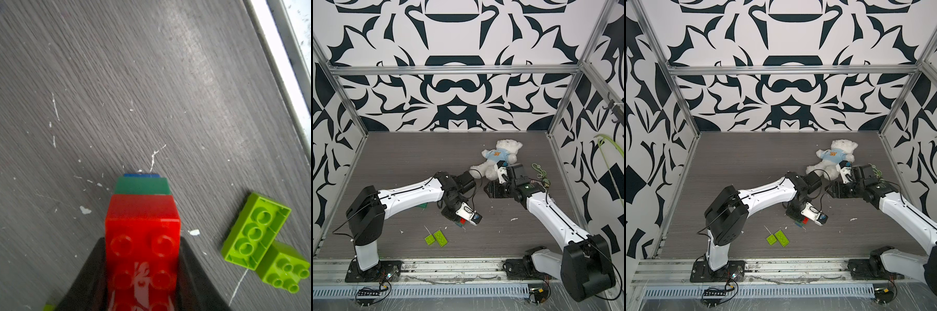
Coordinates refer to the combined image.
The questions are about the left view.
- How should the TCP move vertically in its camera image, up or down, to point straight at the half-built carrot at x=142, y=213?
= up
